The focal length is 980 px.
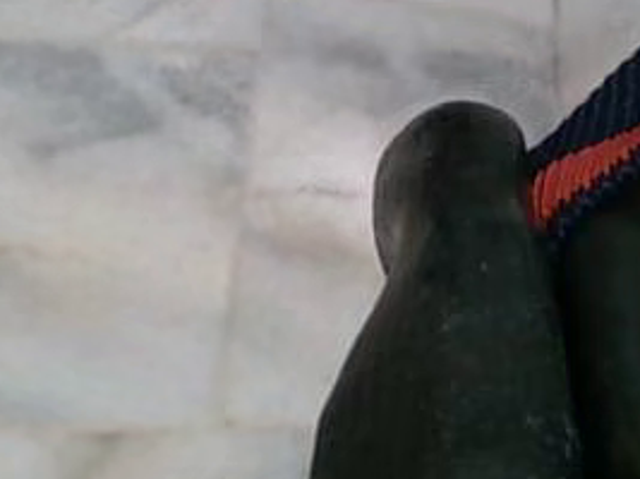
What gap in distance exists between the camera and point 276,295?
0.846 metres

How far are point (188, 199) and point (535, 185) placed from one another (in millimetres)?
818

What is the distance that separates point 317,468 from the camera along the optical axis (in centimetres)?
6.6

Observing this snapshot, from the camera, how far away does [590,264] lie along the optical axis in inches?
2.70

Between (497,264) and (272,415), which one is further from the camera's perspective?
(272,415)

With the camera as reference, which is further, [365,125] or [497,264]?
[365,125]

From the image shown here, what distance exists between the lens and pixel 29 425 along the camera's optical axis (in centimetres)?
81.8

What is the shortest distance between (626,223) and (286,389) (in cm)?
76.3

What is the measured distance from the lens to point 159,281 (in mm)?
858

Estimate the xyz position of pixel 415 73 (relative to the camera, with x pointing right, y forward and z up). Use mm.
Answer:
(92, 921, 160)

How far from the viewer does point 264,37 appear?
94.5 centimetres

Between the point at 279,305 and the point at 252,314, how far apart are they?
0.075 feet

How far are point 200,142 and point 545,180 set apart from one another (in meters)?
0.842

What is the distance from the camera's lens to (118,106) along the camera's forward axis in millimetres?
924

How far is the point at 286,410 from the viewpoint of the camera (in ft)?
2.684

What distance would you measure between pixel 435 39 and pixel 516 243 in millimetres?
893

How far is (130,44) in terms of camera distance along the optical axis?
0.950 m

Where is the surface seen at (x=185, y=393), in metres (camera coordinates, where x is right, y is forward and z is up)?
(-0.104, 0.820, -0.122)

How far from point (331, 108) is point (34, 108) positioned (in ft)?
0.895

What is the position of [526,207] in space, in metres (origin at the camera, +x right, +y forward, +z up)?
(0.016, 0.074, 0.002)
